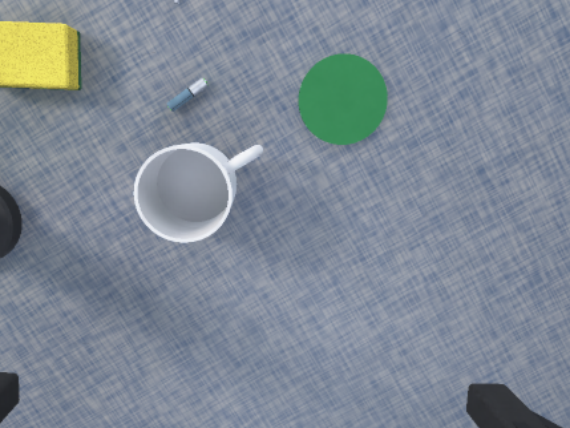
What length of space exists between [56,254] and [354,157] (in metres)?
0.328

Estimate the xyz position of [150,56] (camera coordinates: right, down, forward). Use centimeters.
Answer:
(-13.3, -15.6, 42.5)

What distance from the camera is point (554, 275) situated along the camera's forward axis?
0.491 metres

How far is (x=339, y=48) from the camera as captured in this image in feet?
1.424

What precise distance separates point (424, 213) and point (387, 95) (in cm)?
12.9

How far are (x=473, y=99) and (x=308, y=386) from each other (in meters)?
0.352

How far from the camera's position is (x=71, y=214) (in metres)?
0.449

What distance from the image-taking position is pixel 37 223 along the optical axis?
44.9cm

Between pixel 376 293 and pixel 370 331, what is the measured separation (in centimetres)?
4.4

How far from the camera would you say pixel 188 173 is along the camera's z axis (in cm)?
44.4

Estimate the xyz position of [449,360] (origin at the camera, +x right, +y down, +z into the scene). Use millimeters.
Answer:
(182, 162, 503)

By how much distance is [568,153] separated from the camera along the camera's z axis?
467 mm

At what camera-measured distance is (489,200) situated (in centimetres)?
47.1

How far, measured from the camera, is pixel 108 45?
421 millimetres

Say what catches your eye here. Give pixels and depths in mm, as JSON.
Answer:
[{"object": "battery", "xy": [188, 95], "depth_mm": 424}, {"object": "sponge", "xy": [25, 55], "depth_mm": 388}, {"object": "coaster", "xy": [343, 99], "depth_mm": 439}, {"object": "mug", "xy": [188, 190], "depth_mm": 448}]
